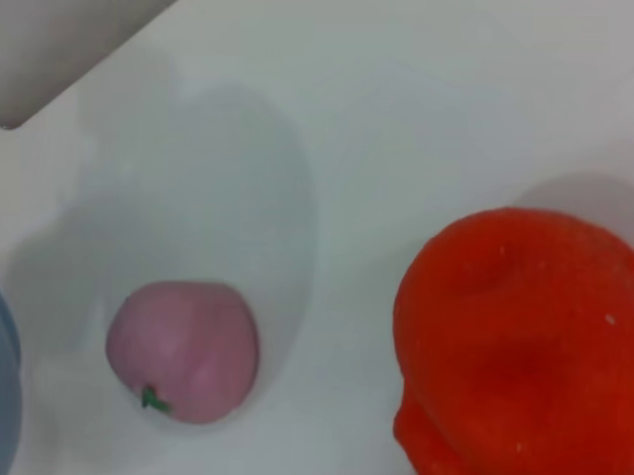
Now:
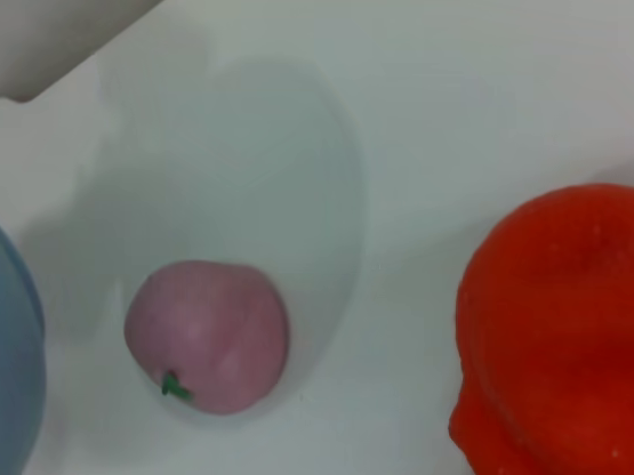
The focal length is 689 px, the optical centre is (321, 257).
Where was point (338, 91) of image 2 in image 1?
[297, 119]
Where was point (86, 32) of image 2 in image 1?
[67, 63]
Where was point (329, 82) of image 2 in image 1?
[289, 111]
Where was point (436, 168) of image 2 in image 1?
[385, 190]
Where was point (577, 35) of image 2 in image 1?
[502, 68]
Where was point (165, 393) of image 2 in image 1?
[144, 405]
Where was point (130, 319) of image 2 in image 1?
[111, 337]
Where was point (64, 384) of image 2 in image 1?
[56, 398]
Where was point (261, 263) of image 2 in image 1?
[232, 280]
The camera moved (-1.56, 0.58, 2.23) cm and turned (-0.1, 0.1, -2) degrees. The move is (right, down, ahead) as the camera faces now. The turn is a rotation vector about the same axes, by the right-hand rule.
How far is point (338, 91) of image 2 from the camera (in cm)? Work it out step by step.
Match in image 1: (297, 119)
Lens distortion: small
With the camera's turn undone = (297, 119) rotated by (0.1, -0.1, 2) degrees = (301, 117)
Disparity in x = 301 - 338 = -37 px
Pixels from centre = 301 - 321 = -20 px
Depth = (focal length * move right - pixels from centre * move ahead) / disparity = (689 * (-1.56) - (-20) * 2.23) / (-37) = (-1074.84 - (-44.6)) / (-37) = -1030.24 / (-37) = 27.8 cm
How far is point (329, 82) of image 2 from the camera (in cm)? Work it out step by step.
Match in image 1: (289, 111)
Lens distortion: small
With the camera's turn undone = (289, 111) rotated by (0.1, -0.1, 2) degrees = (293, 109)
Disparity in x = 293 - 329 = -36 px
Pixels from centre = 293 - 321 = -28 px
Depth = (focal length * move right - pixels from centre * move ahead) / disparity = (689 * (-1.56) - (-28) * 2.23) / (-36) = (-1074.84 - (-62.44)) / (-36) = -1012.4 / (-36) = 28.1 cm
